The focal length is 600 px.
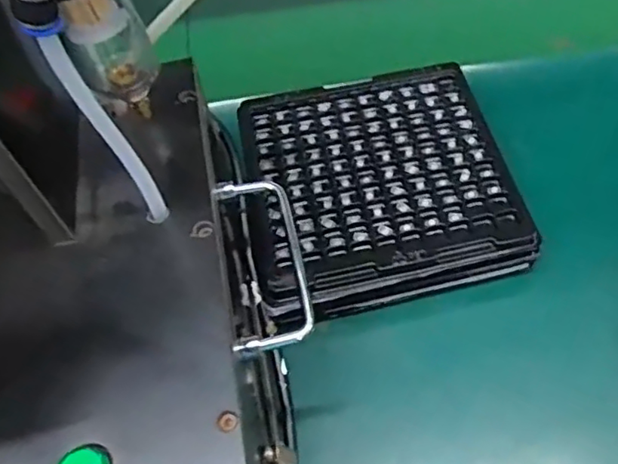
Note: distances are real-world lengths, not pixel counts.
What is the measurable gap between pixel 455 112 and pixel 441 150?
3.4 centimetres

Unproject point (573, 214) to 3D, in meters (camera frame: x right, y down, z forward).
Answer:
(0.173, -0.012, 0.367)

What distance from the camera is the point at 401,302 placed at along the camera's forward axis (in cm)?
34.7

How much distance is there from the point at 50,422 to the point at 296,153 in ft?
0.722

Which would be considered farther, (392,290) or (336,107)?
(336,107)

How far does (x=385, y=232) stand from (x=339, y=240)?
0.027m

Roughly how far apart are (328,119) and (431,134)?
0.235ft

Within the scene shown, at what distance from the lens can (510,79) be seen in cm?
43.3

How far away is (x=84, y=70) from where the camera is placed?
10.02 inches

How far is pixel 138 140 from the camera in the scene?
1.095 ft

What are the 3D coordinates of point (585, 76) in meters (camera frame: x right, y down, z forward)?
(0.216, -0.120, 0.438)

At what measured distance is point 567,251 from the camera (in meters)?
0.357

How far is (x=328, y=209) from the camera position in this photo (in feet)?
1.199

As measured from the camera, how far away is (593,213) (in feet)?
1.203

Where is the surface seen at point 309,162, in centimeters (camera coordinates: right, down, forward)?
(0.4, -4.5, 39.0)

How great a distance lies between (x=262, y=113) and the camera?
419mm

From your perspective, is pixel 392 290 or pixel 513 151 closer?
pixel 392 290

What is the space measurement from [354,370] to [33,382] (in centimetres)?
16.6

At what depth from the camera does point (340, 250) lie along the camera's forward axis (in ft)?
1.145

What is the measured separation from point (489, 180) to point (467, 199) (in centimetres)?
2.2
